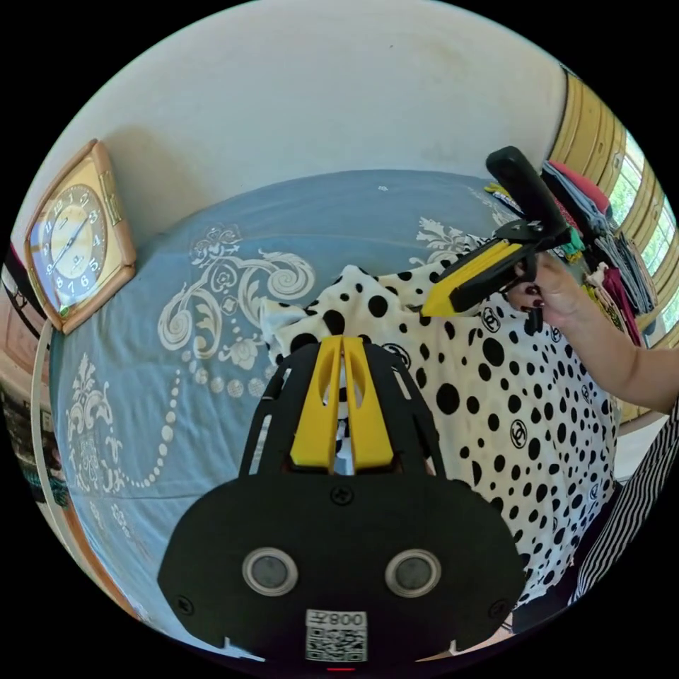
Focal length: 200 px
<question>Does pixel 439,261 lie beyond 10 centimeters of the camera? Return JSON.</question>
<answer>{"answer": true}</answer>
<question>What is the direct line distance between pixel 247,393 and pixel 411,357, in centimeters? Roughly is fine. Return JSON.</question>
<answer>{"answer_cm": 22}</answer>
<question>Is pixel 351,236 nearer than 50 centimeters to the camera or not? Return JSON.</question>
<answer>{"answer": true}</answer>
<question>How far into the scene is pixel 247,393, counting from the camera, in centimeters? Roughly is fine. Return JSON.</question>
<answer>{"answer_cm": 23}</answer>
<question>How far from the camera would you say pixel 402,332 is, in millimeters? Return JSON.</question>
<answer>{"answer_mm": 260}</answer>
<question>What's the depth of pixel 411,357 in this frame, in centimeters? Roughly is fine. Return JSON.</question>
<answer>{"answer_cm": 25}</answer>
